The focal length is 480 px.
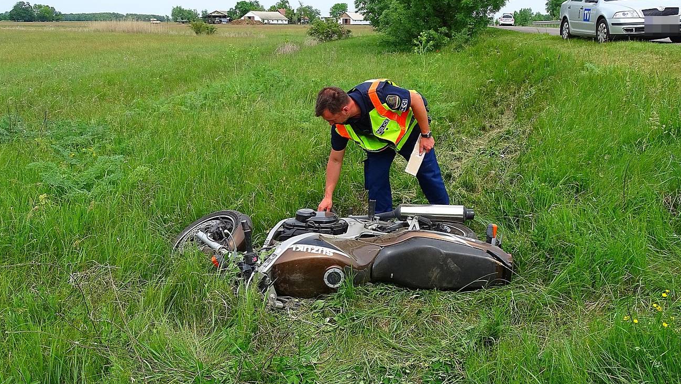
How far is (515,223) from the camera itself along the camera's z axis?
429 centimetres

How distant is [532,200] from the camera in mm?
4342

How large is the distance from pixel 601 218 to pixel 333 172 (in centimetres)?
218

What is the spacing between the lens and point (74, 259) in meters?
3.50

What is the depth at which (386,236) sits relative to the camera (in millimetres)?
3463

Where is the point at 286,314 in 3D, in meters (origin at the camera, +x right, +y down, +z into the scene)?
(-0.36, 0.81, 3.18)

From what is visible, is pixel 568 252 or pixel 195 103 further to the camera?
pixel 195 103

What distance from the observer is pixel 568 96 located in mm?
6019

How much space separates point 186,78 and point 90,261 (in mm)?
9297

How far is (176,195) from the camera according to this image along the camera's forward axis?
453 cm

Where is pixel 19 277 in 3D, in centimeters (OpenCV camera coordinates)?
(-218, 58, 327)

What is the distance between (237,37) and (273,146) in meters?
29.9

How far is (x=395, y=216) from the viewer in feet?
12.3

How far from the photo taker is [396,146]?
13.2 feet

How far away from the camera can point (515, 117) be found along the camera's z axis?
6673 millimetres

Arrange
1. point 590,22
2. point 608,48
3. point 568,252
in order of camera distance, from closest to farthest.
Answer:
point 568,252
point 608,48
point 590,22

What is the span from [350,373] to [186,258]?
4.92 ft

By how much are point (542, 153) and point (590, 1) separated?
8.03 metres

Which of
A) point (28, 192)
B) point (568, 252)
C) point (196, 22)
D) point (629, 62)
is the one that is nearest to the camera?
point (568, 252)

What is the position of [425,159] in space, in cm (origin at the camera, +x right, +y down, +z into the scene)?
(74, -28, 415)

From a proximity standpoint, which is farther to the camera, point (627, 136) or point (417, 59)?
point (417, 59)

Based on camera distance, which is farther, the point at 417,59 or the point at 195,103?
the point at 417,59

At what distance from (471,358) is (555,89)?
4987 millimetres
